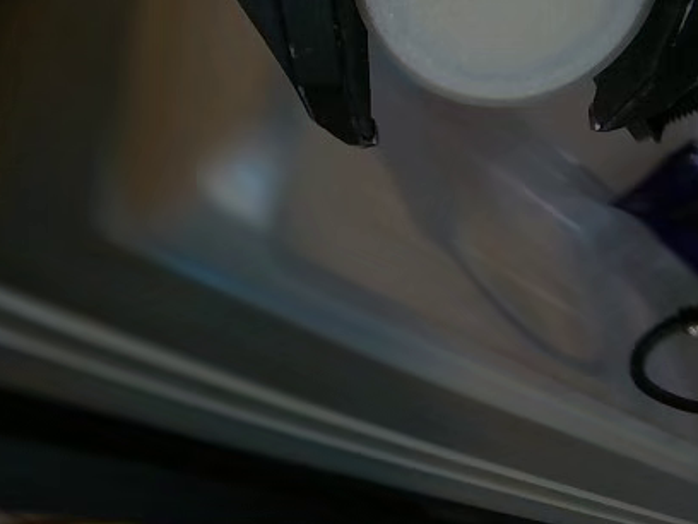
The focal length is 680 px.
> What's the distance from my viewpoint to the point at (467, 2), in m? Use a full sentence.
From the viewpoint of this photo, the point at (467, 2) is 0.076 m away.
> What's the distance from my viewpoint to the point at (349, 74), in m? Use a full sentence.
From the viewpoint of this photo, the point at (349, 74) is 0.089 m away.
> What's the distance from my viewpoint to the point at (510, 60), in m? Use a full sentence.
From the viewpoint of this photo, the point at (510, 60) is 0.080 m away.
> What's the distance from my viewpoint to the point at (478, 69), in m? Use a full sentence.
From the viewpoint of this photo, the point at (478, 69) is 0.082 m away.
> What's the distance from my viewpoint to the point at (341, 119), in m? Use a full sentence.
From the viewpoint of this photo, the point at (341, 119) is 0.098 m away.
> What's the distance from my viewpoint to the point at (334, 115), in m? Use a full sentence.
From the viewpoint of this photo, the point at (334, 115) is 0.097 m away.
